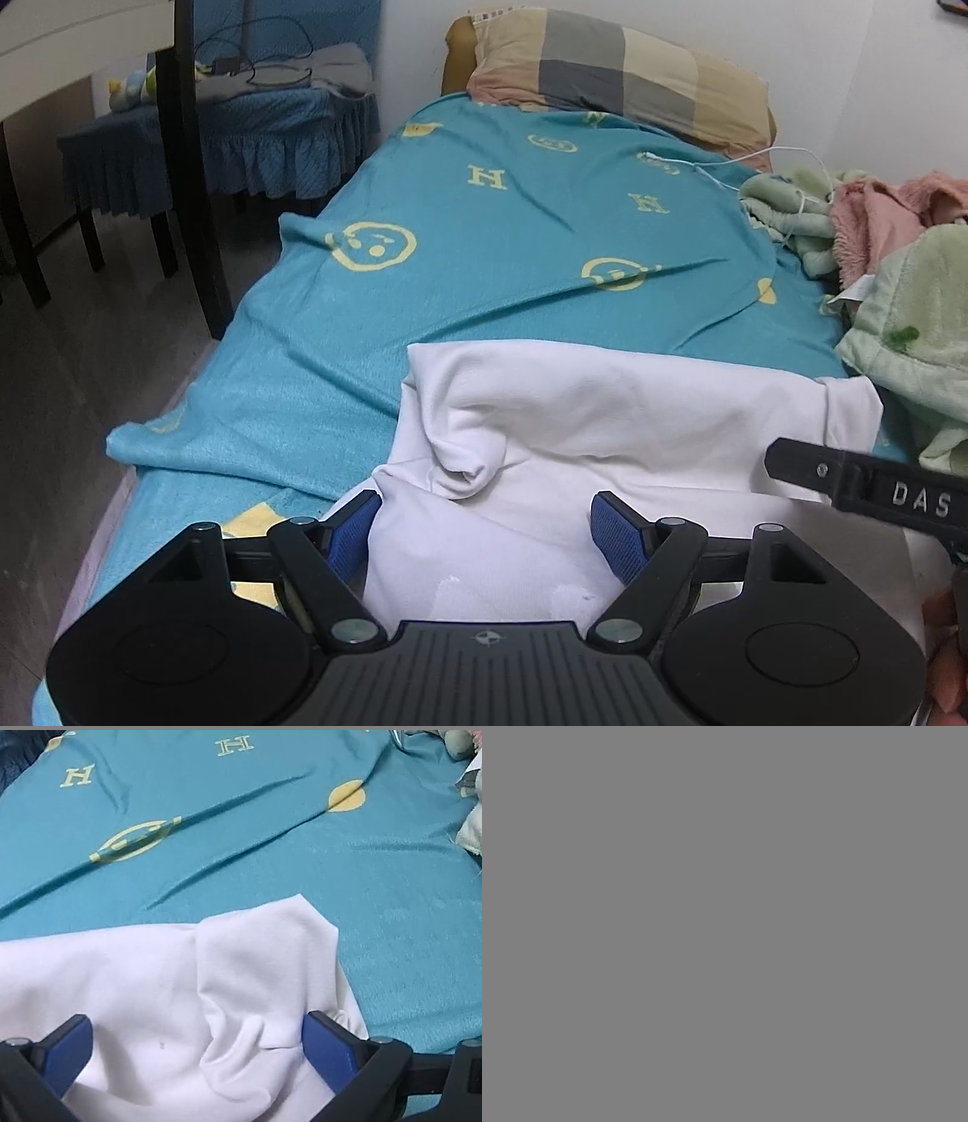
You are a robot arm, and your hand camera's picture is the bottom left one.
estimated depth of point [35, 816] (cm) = 39.9
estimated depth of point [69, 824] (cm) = 37.2
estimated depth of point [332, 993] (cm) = 14.0
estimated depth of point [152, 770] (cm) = 43.4
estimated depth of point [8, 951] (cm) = 15.9
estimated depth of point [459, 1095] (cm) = 6.7
